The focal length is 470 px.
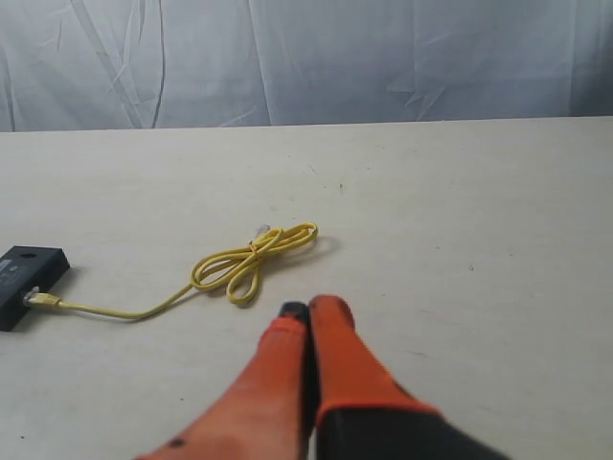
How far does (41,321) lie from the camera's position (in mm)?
395

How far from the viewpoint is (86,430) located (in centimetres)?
30.5

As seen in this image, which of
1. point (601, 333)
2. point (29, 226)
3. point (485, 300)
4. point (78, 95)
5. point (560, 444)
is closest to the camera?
point (560, 444)

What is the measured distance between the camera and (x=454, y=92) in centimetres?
71.0

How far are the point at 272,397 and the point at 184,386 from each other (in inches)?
10.90

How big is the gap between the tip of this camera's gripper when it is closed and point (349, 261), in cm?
29.8

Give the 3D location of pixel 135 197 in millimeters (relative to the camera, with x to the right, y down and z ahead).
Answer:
(-200, -14, 557)

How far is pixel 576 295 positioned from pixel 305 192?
27.7 centimetres

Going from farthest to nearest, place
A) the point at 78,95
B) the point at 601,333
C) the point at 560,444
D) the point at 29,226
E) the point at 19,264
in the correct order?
1. the point at 78,95
2. the point at 29,226
3. the point at 19,264
4. the point at 601,333
5. the point at 560,444

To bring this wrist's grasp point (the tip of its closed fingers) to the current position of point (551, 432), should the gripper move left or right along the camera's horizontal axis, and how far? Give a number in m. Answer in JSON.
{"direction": "right", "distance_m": 0.138}

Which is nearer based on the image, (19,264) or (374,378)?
(374,378)

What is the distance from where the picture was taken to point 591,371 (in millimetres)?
300

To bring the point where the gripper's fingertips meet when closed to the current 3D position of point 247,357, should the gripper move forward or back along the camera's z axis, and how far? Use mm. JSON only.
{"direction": "forward", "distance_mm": 219}

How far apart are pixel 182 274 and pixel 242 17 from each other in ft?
1.536

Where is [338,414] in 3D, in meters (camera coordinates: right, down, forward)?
(0.005, 0.030, 0.069)

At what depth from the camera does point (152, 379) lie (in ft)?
1.091

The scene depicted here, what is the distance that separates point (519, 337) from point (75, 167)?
1.900 feet

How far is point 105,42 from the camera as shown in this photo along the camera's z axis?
0.808 m

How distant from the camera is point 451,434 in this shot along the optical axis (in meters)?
0.063

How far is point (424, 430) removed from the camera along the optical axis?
64mm

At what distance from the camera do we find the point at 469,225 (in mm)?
439

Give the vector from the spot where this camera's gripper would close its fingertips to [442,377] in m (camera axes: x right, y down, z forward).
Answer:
(0.087, 0.075, 0.189)

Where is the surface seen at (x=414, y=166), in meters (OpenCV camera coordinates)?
(0.126, -0.051, 0.546)

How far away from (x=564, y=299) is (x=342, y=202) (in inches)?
8.79

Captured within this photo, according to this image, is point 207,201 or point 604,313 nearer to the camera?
point 604,313

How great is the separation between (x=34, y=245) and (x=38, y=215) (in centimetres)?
6.7

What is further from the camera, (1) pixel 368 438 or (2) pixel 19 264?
(2) pixel 19 264
